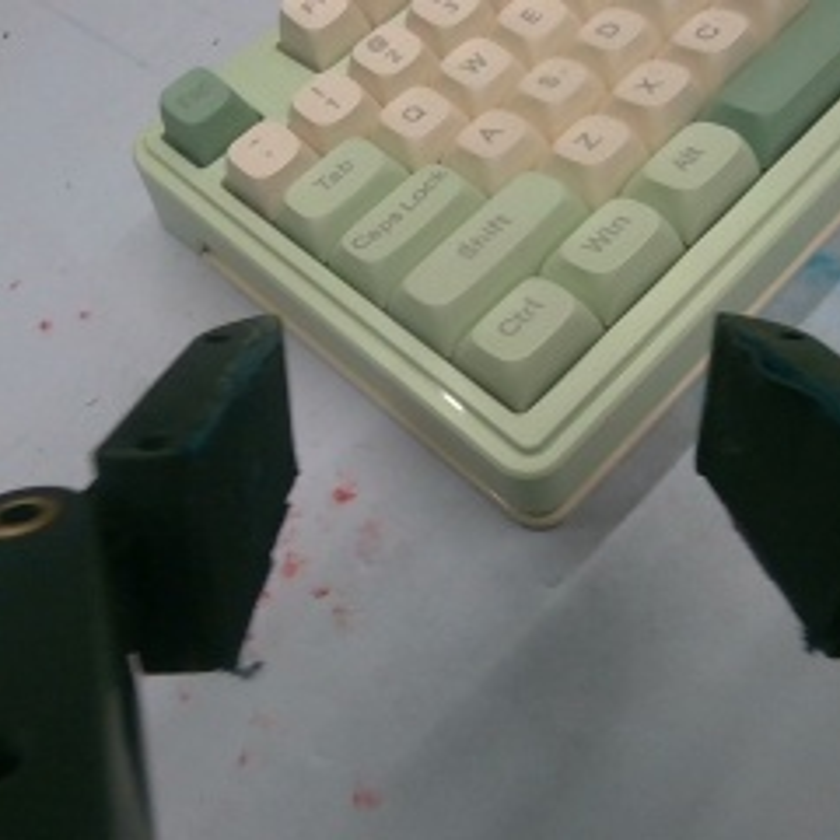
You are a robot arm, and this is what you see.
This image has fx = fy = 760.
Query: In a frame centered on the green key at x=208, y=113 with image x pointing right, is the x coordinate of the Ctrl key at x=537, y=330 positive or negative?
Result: positive
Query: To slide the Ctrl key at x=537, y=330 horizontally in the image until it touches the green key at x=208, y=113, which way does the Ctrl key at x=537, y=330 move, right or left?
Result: left
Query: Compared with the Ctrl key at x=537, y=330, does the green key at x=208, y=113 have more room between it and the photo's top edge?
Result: no
